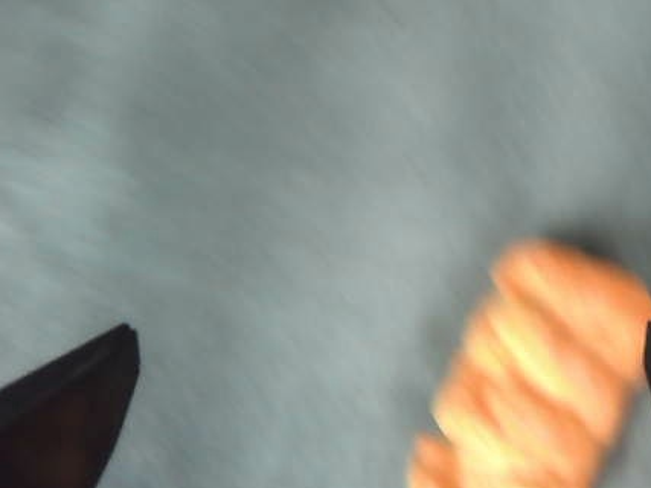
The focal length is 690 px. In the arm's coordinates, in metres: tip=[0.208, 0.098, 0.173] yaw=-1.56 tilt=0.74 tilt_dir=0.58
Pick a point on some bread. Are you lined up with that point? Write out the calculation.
Bread: pixel (538, 388)
Going straight down, the gripper lands at: (550, 347)
Offset right in the image ≈ -0.005 m
Offset up in the image ≈ -0.013 m
Image right, in the arm's axes = (cos(yaw), sin(yaw)) = (cos(-1.56), sin(-1.56)) = (0.011, -1.000)
Image up, in the arm's axes = (-sin(yaw), cos(yaw)) = (1.000, 0.011)
Move = offset right × image right + offset up × image up = -0.005 × (0.011, -1.000) + (-0.013) × (1.000, 0.011) = (-0.013, 0.005) m
New position = tip + move = (0.208, 0.098) + (-0.013, 0.005) = (0.195, 0.103) m
Length of the move = √((-0.013)² + 0.005²) = 0.014 m
Lined up (within 0.02 m)? 0.014 < 0.02, so yes
